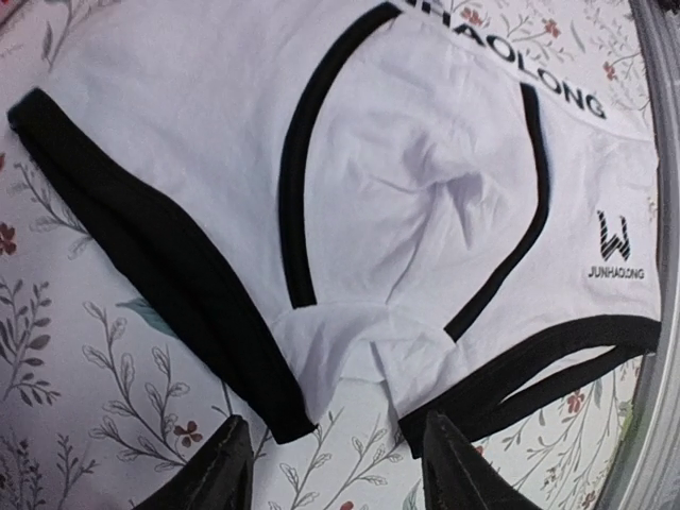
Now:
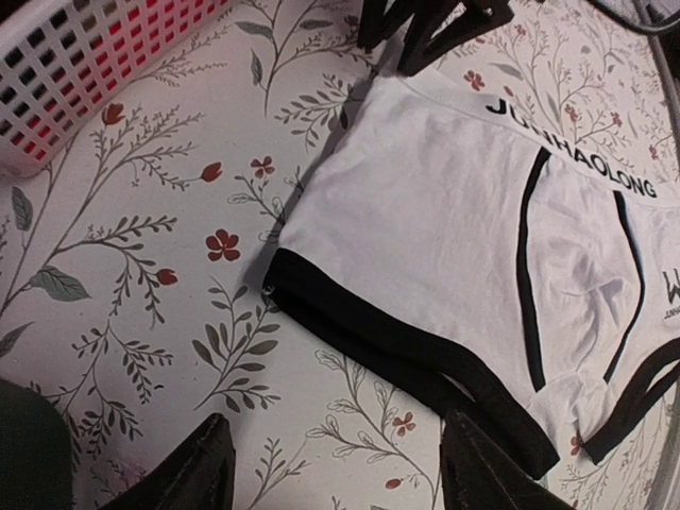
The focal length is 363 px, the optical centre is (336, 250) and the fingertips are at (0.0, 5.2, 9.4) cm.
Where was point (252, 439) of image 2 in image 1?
[46, 434]
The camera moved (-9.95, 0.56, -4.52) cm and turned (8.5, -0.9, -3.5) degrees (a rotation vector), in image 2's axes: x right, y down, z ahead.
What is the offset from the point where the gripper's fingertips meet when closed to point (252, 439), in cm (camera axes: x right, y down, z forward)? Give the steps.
Same point in image 1: (46, 434)
Lens distortion: too large to triangulate
Depth by eye ≈ 15.0 cm
Right of the camera ≈ -3.9 cm
Down from the camera ≈ 8.8 cm
From the fingertips = (right, down, depth) - fingertips = (-3.9, 8.8, 15.0) - (0.0, 5.2, 9.4) = (-3.9, 3.6, 5.6) cm
Between the fingers? no
